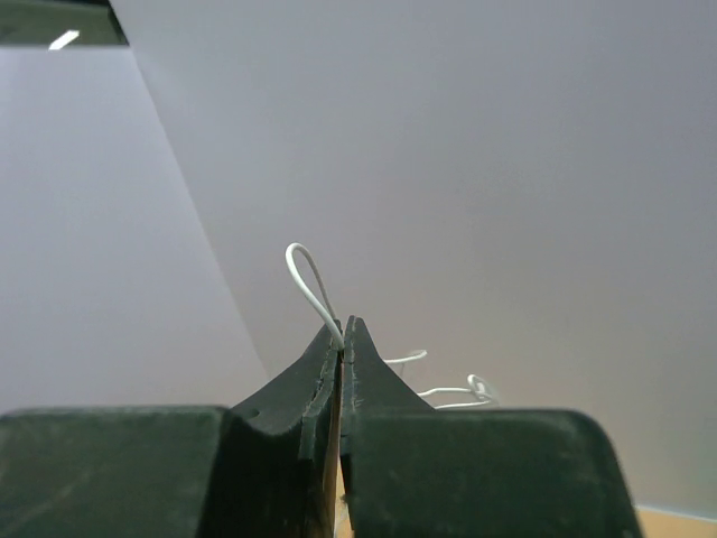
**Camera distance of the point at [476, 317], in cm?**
approximately 69.2 centimeters

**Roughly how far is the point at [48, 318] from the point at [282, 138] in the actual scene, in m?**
approximately 0.447 meters

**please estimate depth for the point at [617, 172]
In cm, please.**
approximately 51.1 centimeters

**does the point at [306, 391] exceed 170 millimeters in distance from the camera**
nope

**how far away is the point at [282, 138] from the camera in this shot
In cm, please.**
approximately 72.7 centimeters

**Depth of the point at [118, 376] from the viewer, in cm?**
approximately 72.1 centimeters

